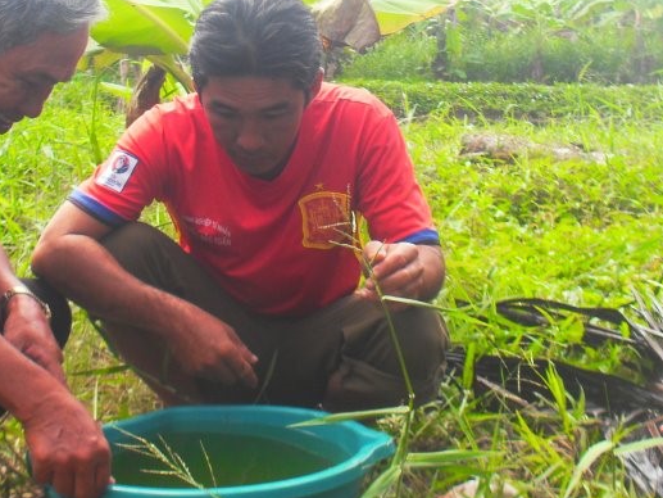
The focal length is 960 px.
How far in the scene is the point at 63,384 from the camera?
1.61 metres

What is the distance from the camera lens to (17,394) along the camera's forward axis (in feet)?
5.00

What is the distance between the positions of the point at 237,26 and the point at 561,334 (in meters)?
1.23

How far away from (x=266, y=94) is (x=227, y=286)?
0.56m

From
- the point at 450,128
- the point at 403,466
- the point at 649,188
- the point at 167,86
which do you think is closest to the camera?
the point at 403,466

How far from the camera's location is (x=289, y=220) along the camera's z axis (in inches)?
90.3

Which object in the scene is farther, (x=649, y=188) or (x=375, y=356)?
(x=649, y=188)

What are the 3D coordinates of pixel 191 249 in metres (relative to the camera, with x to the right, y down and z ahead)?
(-0.35, 0.00, 2.42)

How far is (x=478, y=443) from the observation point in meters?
2.32

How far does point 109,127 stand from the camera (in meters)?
4.31

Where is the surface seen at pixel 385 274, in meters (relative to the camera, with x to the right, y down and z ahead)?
(0.11, 0.05, 1.98)

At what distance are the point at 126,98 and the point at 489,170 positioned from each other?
1836 mm

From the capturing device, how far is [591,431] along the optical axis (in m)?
2.22

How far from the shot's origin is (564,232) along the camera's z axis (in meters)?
3.87

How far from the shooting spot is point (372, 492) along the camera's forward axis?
165 cm

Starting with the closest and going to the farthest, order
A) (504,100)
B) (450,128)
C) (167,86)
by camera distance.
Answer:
(167,86) → (450,128) → (504,100)

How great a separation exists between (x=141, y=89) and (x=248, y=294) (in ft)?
4.94

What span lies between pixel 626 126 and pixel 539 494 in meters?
4.62

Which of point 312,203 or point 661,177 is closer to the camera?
point 312,203

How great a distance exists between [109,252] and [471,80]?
11563 mm

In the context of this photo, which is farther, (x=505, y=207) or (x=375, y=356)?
(x=505, y=207)

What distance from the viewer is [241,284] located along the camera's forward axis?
7.86ft

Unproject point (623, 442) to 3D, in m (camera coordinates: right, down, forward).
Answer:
(0.62, 0.41, 2.18)
